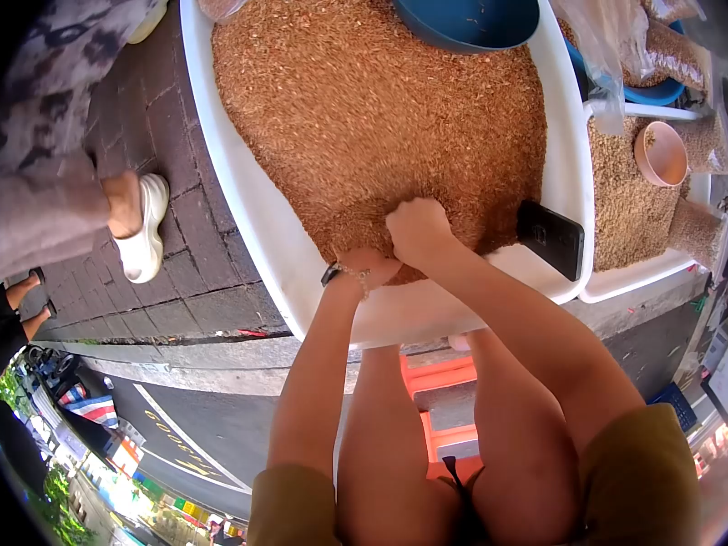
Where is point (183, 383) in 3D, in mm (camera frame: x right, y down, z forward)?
(-870, 525, 1064)

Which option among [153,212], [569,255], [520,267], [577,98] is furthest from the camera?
[153,212]

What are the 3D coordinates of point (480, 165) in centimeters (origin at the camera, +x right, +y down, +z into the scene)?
(15.6, -14.6, 33.7)

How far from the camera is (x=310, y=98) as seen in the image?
10.14 inches

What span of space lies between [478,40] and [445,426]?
1.143 metres

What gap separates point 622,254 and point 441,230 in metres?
0.362

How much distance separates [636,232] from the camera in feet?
1.052

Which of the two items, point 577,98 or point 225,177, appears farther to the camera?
point 225,177

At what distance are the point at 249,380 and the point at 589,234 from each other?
43.23 inches

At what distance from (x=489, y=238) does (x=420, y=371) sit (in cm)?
42.4

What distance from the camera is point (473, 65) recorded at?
22.5cm

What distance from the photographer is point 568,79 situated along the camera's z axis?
0.175 m

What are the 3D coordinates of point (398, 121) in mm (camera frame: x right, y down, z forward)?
(37, -176, 290)

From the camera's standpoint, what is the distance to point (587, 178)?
223mm

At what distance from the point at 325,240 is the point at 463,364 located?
0.472 metres

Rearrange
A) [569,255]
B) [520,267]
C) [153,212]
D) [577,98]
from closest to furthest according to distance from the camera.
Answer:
[577,98] → [569,255] → [520,267] → [153,212]

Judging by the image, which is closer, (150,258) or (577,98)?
(577,98)

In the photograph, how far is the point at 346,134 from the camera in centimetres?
29.9

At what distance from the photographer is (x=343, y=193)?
1.247ft

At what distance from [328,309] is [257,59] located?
296 mm

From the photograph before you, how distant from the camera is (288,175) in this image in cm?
34.8

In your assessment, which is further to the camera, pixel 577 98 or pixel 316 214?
pixel 316 214

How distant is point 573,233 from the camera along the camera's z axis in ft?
0.852
